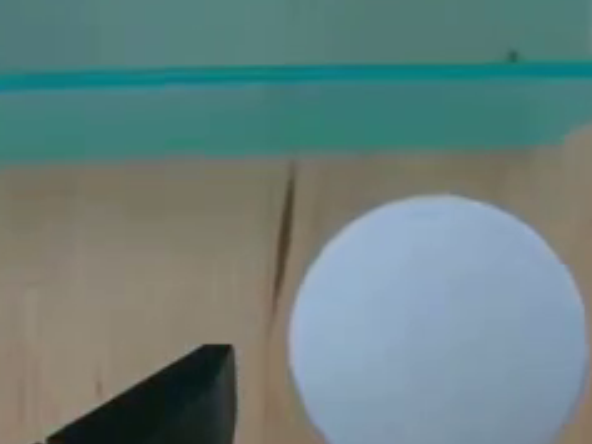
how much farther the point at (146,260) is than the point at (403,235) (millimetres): 74
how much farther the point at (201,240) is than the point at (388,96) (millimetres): 50
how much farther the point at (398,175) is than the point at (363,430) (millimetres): 77
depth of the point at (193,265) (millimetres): 170
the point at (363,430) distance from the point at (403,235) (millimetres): 24
